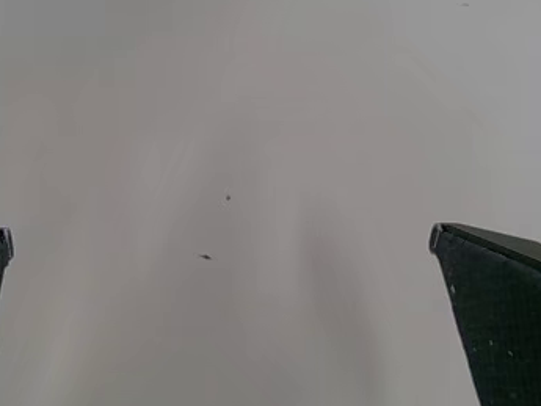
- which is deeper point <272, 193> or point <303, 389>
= point <272, 193>
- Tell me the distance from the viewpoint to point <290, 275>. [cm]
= 18.2
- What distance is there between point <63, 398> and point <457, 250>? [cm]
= 9.6
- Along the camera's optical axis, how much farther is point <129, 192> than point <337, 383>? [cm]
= 3.9
